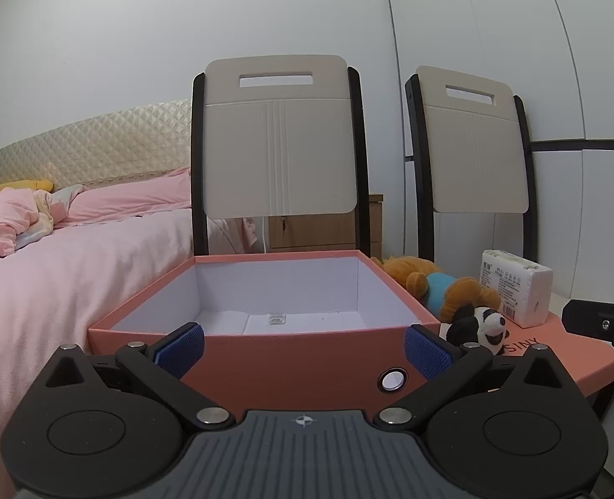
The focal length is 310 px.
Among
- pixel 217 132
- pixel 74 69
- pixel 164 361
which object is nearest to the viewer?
pixel 164 361

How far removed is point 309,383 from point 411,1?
163.5 cm

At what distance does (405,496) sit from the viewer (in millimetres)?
36

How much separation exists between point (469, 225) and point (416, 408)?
1.078 m

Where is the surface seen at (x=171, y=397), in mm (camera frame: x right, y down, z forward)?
(-33, 36, 64)

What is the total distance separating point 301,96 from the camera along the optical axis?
561 millimetres

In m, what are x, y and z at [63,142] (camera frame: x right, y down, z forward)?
(-1.242, -0.550, 1.149)

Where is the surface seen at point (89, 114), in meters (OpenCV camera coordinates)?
(-1.153, -0.723, 1.231)

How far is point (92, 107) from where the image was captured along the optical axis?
1.228m

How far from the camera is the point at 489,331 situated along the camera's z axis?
0.287 meters

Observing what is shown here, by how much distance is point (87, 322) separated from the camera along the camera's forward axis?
218 millimetres

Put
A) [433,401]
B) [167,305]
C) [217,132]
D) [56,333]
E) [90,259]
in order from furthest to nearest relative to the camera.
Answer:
[217,132]
[167,305]
[90,259]
[56,333]
[433,401]

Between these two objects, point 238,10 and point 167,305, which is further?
point 238,10

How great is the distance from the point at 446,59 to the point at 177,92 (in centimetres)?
122.4

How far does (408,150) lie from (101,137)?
1.522 metres

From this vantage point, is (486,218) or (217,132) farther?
(486,218)

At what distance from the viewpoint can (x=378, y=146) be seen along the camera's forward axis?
1463 millimetres

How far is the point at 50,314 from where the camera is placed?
189mm

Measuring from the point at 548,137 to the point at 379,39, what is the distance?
1.170 m

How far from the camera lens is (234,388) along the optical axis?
0.738 feet

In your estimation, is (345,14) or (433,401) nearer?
(433,401)

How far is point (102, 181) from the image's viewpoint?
1.200 metres

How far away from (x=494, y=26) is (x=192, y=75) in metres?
1.325
